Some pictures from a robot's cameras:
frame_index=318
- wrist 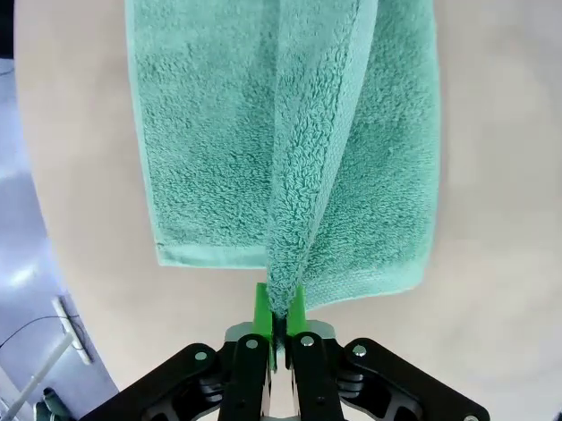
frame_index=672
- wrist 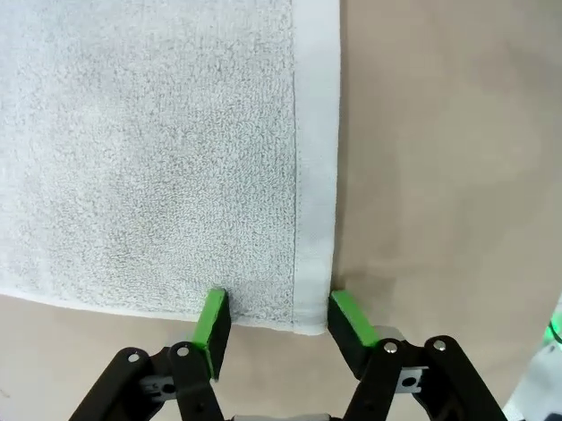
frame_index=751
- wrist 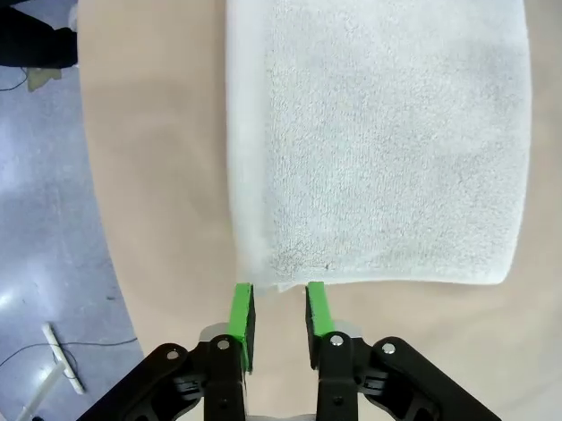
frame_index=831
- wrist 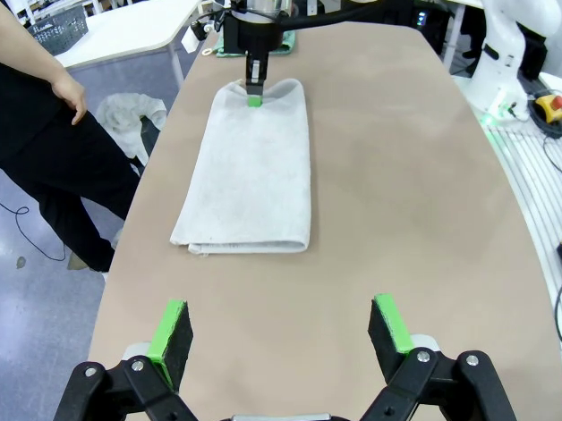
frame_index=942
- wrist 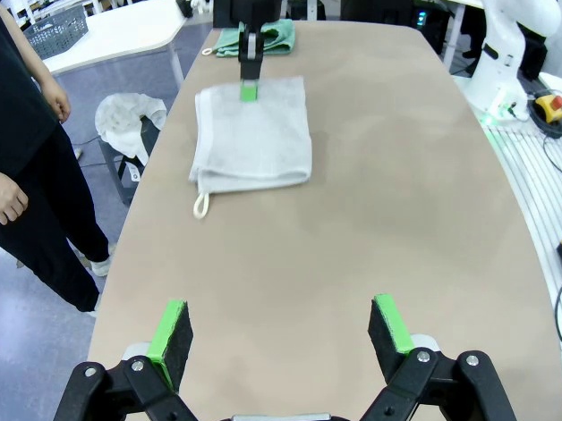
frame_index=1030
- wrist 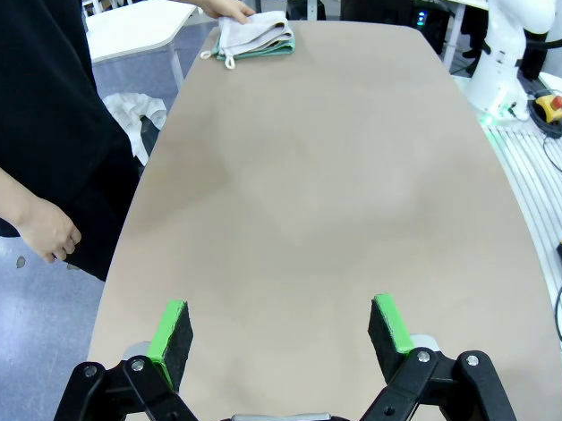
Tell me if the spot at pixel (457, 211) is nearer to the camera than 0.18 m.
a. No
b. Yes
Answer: a
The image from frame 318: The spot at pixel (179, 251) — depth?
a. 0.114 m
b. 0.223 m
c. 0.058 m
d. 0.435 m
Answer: b
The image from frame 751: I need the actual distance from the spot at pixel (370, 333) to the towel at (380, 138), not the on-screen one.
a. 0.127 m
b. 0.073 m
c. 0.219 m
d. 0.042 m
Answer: a
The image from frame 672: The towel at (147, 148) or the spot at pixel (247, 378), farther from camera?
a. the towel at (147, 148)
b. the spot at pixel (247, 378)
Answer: b
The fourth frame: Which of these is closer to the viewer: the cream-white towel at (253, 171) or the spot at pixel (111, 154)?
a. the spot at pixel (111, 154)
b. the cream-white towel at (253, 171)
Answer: b
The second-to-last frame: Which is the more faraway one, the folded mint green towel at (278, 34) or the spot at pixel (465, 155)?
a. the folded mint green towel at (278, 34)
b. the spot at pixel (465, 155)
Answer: a
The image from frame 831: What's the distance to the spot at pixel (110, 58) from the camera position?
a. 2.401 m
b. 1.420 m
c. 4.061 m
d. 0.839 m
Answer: d
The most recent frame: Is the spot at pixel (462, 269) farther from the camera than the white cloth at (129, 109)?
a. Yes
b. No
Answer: b
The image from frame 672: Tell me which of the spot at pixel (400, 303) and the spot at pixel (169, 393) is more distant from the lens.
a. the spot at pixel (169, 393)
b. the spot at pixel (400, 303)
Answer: b
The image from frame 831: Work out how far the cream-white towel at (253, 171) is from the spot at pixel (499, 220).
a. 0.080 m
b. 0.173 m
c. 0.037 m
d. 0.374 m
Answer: d
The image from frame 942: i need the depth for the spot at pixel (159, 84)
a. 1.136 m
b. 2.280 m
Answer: b
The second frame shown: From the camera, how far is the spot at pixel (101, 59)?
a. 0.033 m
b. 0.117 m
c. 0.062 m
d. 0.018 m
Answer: b
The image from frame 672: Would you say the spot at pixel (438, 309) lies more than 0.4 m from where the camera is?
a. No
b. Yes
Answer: a
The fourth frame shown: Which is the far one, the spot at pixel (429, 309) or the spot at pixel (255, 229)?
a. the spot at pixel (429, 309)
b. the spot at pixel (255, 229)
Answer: b
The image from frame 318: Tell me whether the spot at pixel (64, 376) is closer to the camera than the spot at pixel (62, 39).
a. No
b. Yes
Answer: a
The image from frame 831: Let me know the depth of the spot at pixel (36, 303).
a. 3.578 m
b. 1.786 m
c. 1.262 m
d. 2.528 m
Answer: c
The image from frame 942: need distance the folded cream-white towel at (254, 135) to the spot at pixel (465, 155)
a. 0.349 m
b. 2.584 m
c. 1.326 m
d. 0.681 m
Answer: a
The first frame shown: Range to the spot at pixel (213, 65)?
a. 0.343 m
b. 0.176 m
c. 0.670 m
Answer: b
